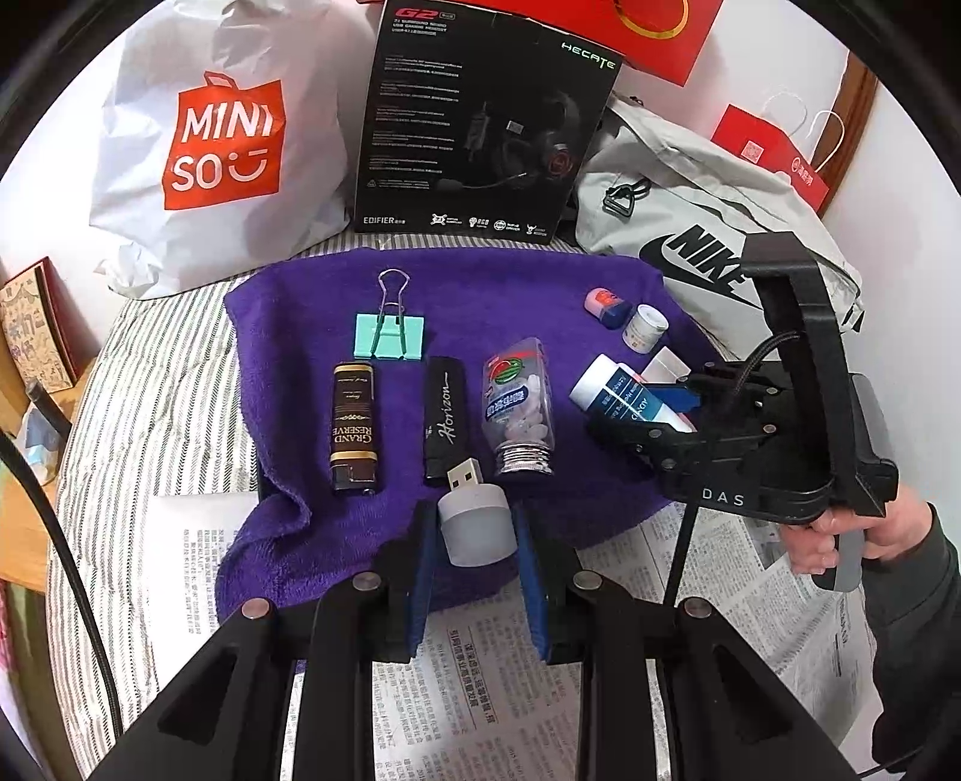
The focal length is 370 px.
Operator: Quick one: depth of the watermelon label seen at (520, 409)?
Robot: Approx. 17.8cm
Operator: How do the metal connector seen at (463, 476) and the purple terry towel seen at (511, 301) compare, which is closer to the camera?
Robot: The metal connector
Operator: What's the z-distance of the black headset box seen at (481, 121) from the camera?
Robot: Approx. 23.9cm
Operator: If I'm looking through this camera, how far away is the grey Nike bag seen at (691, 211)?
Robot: Approx. 28.9cm
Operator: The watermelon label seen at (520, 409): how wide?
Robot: Approx. 3.6cm
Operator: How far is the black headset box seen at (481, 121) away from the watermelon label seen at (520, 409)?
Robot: Approx. 25.6cm
